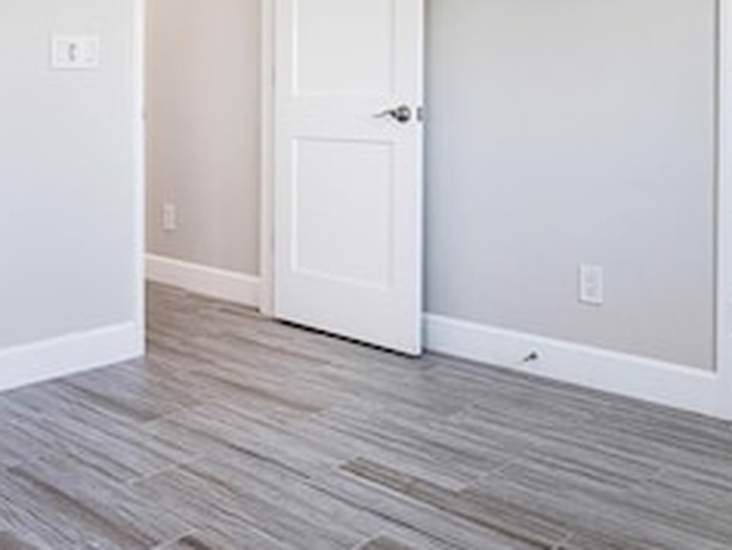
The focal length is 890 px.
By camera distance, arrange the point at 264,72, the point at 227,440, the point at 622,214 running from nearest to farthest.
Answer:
the point at 227,440, the point at 622,214, the point at 264,72

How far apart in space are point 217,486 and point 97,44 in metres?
1.71

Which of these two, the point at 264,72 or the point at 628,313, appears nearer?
the point at 628,313

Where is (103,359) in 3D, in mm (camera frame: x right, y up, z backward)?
(-1024, -320, -3407)

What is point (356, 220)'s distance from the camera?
3.81 metres

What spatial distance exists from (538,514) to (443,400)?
0.84 m

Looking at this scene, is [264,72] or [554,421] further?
[264,72]

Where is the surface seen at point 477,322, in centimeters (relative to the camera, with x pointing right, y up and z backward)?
(41, -16, -369)

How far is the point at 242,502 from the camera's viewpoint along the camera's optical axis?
7.85 feet

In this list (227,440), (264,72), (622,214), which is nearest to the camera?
(227,440)

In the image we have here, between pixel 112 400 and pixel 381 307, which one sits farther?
pixel 381 307

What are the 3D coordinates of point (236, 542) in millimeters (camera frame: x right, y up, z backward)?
(-321, -612, -2193)

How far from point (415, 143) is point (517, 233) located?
52 cm

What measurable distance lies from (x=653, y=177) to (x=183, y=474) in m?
1.85

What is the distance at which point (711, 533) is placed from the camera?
241cm

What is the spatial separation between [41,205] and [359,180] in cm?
133

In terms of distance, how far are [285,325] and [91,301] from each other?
102 cm

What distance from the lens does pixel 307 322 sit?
4.05 metres

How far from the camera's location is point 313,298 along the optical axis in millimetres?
4011

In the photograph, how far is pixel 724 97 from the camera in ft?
9.85

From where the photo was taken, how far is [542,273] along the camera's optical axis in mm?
3501

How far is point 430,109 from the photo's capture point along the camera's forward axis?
3681mm

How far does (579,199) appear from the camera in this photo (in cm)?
337
